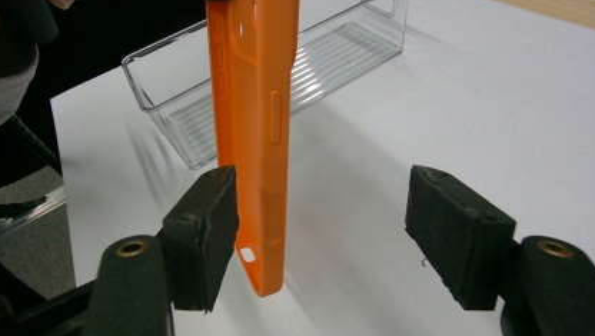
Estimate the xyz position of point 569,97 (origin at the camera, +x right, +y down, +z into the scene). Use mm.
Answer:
(221, -57, 250)

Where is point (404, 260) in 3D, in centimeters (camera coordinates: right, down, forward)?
(6.7, 5.9, 19.6)

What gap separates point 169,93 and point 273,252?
0.29 m

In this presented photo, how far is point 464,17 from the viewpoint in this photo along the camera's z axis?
346 millimetres

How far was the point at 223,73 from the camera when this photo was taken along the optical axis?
16.1 centimetres

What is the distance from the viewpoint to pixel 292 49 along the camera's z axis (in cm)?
9.8

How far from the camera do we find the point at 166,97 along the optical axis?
350 millimetres

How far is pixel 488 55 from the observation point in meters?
0.30

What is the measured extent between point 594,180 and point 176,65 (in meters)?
0.42

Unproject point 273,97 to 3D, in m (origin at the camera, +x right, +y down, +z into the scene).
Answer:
(-0.008, -0.023, 0.101)

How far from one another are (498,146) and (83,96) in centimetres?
45.4

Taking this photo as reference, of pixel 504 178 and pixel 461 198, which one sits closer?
pixel 461 198

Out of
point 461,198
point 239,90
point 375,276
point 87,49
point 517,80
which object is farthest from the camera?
point 87,49

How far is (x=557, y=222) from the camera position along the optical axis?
193 mm

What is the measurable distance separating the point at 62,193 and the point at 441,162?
1.28 metres

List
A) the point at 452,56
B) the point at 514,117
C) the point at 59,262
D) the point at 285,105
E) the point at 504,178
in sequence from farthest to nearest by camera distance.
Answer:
the point at 59,262
the point at 452,56
the point at 514,117
the point at 504,178
the point at 285,105

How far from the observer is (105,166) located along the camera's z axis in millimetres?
302

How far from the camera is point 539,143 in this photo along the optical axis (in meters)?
0.23

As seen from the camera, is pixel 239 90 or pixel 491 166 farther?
pixel 491 166

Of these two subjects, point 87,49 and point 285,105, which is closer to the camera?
point 285,105

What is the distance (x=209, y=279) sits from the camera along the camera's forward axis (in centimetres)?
7.2

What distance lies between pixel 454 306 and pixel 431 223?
12.1cm

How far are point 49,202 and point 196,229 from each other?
4.408ft
